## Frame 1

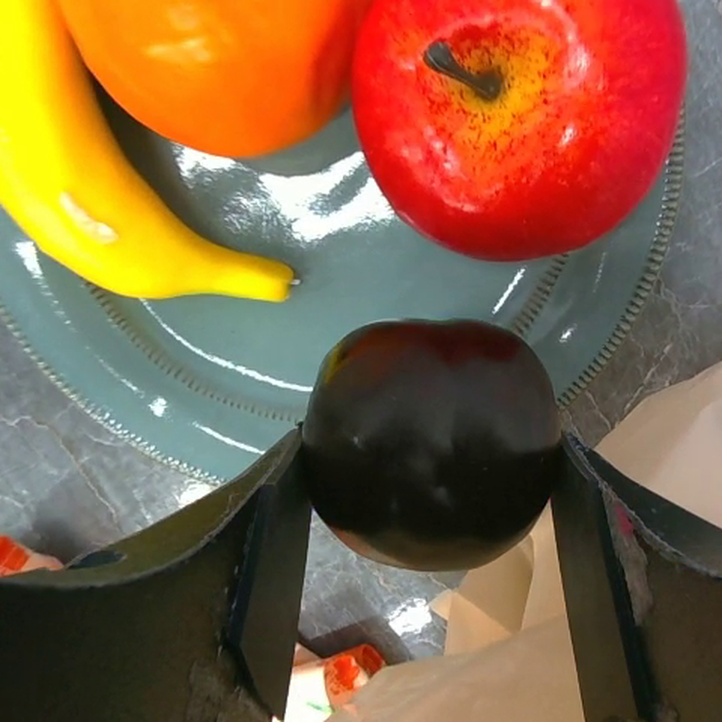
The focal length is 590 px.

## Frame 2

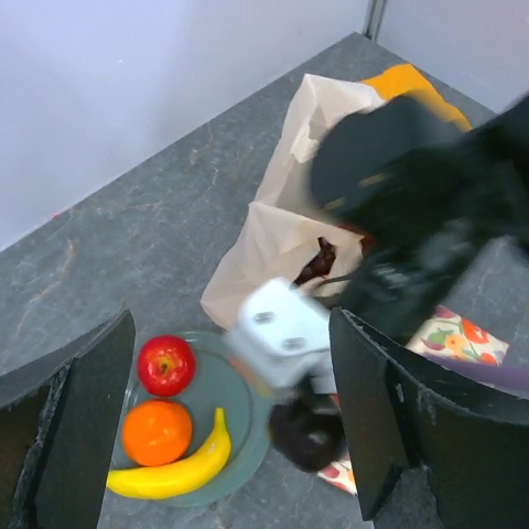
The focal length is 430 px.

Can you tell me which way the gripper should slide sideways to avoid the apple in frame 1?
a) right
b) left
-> b
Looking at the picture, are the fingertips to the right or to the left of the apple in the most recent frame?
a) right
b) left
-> a
